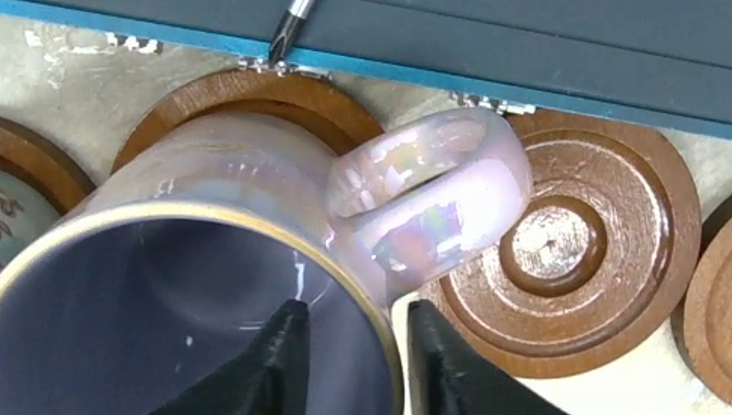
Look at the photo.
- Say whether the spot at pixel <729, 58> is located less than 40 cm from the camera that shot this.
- yes
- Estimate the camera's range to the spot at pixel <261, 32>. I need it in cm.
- about 18.4 cm
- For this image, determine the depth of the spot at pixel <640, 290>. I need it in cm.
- about 25.1 cm
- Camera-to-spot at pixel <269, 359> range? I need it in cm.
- about 10.3 cm
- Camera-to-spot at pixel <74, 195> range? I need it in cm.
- about 22.9 cm
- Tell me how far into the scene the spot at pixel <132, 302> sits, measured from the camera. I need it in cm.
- about 20.0 cm
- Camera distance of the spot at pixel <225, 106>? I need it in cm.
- about 22.3 cm
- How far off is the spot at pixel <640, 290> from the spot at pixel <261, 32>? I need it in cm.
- about 17.1 cm
